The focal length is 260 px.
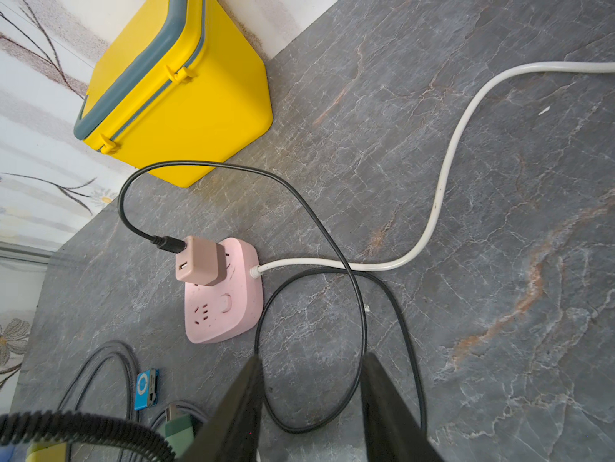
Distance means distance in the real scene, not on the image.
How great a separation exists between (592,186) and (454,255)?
0.303ft

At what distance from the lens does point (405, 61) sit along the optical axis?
279mm

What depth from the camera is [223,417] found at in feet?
0.229

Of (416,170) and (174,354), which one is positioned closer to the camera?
(416,170)

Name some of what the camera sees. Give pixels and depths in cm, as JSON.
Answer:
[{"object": "pink power strip", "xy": [225, 308], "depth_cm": 26.9}, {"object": "charger", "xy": [199, 260], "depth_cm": 26.2}]

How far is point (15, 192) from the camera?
0.572 meters

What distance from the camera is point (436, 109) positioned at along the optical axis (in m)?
0.245

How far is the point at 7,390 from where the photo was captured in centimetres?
61.2

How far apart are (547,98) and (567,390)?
0.627 ft

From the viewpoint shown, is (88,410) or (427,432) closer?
(427,432)

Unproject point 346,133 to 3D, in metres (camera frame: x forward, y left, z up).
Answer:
(0.294, -0.044, 0.104)

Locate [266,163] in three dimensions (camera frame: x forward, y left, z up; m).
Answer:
(0.352, 0.055, 0.086)

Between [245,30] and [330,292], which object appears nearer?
[330,292]

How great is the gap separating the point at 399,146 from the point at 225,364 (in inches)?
11.21

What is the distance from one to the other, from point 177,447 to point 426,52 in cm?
45.0

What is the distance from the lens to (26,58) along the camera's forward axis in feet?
1.279

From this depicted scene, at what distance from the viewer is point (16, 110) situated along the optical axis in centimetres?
44.4

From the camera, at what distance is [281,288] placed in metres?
0.279
